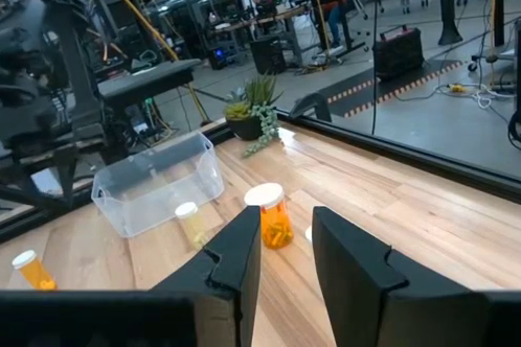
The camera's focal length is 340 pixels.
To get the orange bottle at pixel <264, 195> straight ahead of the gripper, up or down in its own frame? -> down
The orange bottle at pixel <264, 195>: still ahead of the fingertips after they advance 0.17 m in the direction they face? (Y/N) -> Y
